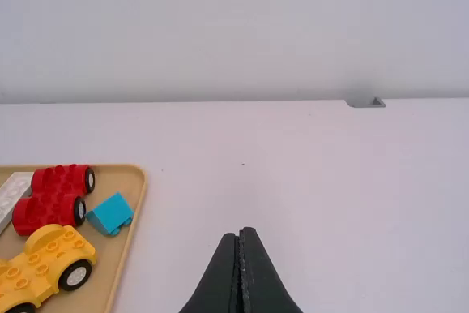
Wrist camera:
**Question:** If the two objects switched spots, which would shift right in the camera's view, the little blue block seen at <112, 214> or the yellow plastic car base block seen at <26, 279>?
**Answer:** the yellow plastic car base block

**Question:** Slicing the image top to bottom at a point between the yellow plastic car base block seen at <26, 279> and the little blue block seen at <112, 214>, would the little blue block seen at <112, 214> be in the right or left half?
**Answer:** right

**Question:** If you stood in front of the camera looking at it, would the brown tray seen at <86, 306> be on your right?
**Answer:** yes

